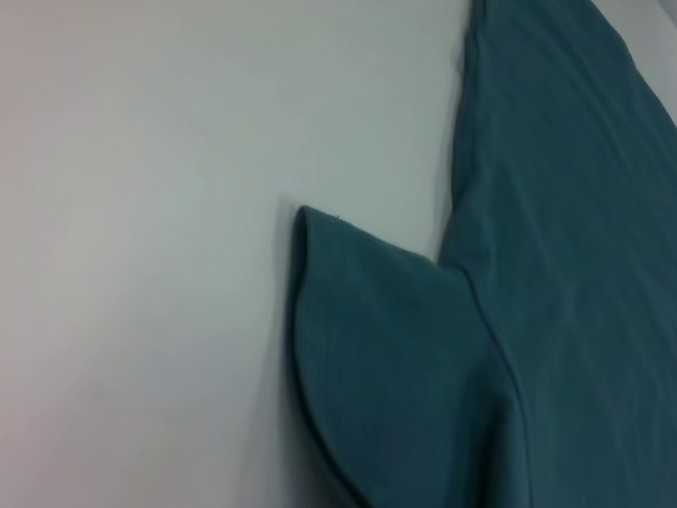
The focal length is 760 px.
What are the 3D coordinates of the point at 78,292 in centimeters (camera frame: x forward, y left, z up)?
(17.6, 6.0, -0.9)

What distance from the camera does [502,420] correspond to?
0.932 feet

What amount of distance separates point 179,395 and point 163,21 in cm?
12.0

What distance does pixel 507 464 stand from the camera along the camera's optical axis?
0.272 metres

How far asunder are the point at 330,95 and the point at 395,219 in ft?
0.177

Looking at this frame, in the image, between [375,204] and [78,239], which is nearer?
[78,239]

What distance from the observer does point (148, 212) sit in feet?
0.661

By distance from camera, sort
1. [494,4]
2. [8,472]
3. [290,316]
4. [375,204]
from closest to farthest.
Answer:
[8,472], [290,316], [375,204], [494,4]

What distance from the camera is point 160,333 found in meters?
0.189

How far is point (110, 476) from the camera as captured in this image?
164 mm

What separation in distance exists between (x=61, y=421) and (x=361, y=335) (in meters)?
0.107

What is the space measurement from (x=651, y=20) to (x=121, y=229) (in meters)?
0.781

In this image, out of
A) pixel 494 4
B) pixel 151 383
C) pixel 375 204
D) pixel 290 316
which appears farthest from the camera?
pixel 494 4

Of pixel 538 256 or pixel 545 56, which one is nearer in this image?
pixel 538 256

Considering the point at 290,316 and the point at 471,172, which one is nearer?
the point at 290,316

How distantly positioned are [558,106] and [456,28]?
0.339 feet

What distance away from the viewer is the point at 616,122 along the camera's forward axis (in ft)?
1.844

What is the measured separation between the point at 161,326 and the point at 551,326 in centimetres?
21.1

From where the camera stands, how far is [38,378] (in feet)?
0.529

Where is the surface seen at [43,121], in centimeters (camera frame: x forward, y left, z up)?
(18.9, 7.3, 3.3)

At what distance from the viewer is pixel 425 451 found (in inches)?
9.69

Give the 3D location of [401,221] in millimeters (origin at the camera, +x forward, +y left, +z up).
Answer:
(294, -24, 13)

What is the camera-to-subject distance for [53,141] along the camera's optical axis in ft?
0.618
